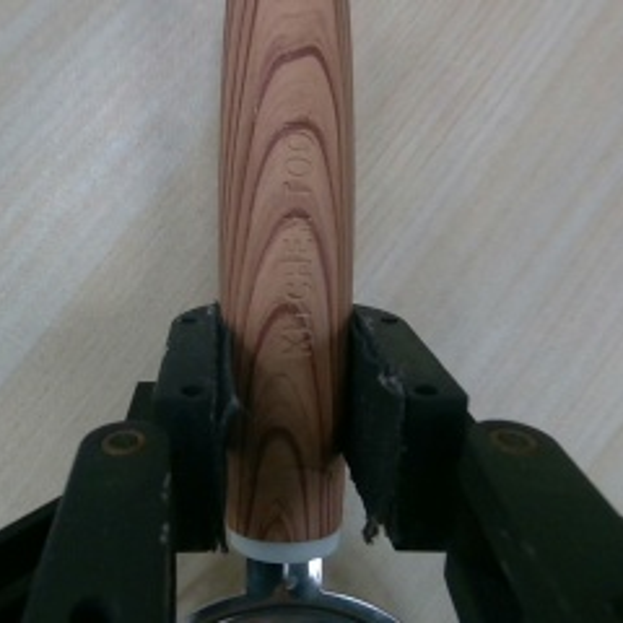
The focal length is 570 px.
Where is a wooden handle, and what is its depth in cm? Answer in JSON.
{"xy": [286, 247], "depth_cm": 7.8}
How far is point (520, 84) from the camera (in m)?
0.13
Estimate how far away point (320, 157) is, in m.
0.08
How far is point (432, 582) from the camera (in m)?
0.13
